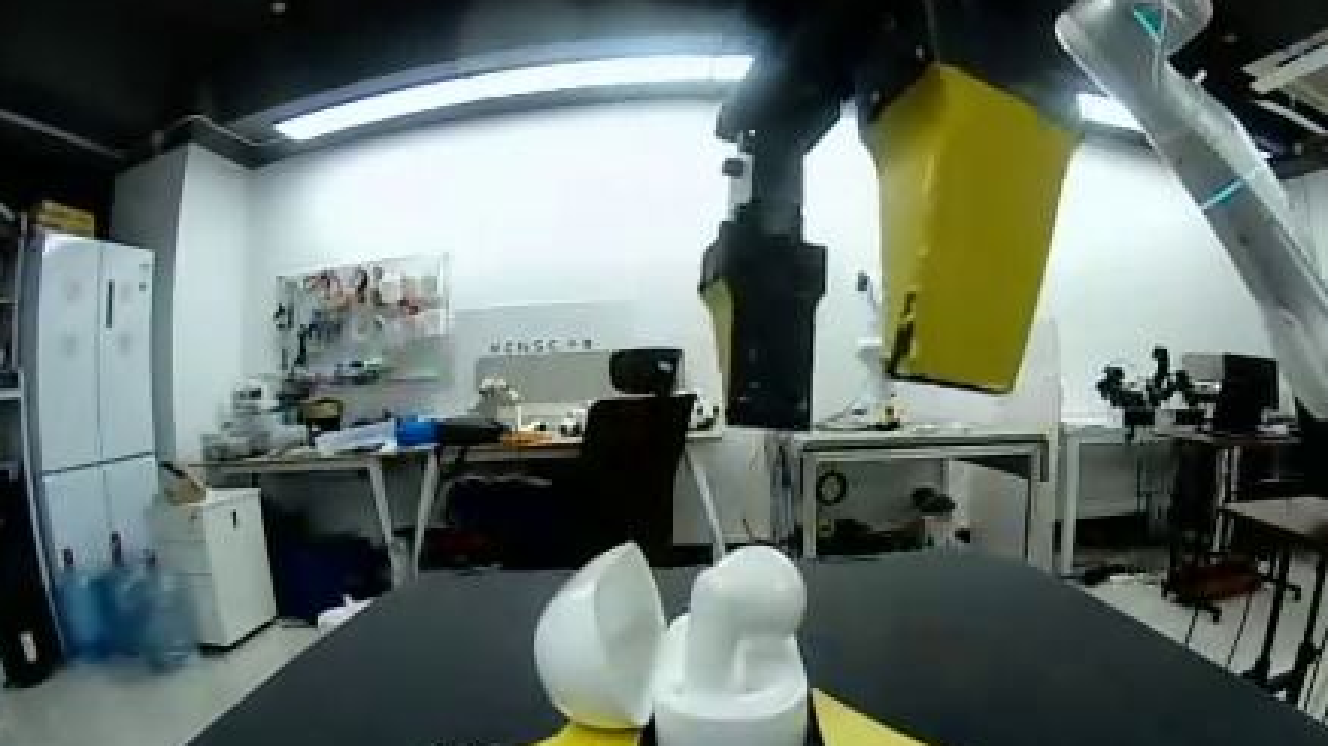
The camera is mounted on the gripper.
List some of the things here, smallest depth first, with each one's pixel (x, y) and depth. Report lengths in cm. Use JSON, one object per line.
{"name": "white drawer cabinet", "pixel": [213, 547], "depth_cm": 188.7}
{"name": "computer monitor", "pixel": [1241, 407], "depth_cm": 207.7}
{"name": "black office chair", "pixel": [623, 483], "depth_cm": 214.9}

